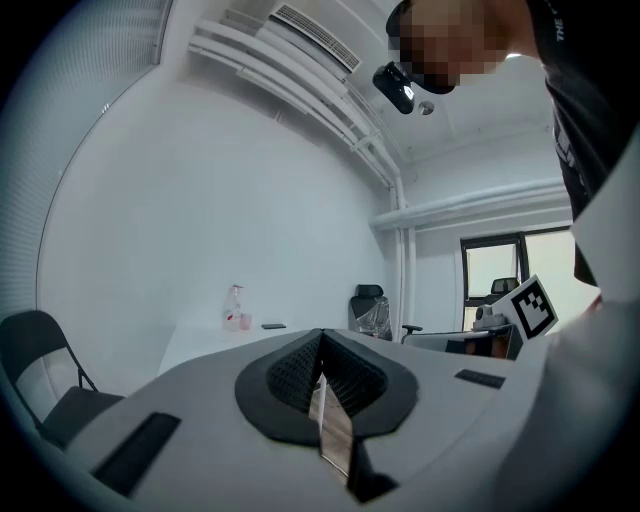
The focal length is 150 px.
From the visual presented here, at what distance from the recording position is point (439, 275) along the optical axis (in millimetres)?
1717

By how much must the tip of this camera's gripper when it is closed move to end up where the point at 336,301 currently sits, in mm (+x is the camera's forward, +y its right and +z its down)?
(1435, 152, 420)

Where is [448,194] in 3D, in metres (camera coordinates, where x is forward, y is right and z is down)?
(1.639, 1.757, -0.860)

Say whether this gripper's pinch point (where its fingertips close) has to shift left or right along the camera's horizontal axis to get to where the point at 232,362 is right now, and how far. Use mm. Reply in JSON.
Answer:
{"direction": "left", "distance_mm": 53}

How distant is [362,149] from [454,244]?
1754 millimetres

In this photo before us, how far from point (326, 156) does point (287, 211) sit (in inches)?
40.14

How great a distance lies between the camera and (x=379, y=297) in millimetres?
1763

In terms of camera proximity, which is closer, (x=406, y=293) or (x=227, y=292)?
(x=227, y=292)

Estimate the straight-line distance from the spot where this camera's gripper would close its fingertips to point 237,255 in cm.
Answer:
101.3

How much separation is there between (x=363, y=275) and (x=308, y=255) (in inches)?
35.99

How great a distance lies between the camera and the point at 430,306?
169.9cm

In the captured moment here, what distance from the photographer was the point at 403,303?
186.4cm

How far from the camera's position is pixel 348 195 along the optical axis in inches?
73.78

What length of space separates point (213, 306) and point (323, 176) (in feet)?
5.281

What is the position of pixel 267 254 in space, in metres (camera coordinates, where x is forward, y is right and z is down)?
(1.092, -0.401, -0.015)

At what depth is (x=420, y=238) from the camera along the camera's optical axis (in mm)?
1974

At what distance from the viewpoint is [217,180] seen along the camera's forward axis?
2.845 feet

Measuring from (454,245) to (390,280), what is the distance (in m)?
1.060

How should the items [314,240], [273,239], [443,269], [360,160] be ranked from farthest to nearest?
[360,160] > [443,269] > [314,240] > [273,239]

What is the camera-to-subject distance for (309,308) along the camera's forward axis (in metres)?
1.306

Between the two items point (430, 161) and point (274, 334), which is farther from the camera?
point (430, 161)

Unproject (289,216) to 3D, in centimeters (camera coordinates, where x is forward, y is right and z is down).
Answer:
(125.2, -27.1, -34.3)

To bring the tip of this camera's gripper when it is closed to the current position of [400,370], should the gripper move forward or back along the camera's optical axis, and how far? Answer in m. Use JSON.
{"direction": "back", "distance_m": 0.054}

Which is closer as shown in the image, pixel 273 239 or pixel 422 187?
pixel 273 239

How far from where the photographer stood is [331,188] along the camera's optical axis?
1.657 m

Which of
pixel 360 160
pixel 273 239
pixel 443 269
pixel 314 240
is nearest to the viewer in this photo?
pixel 273 239

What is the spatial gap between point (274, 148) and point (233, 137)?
379mm
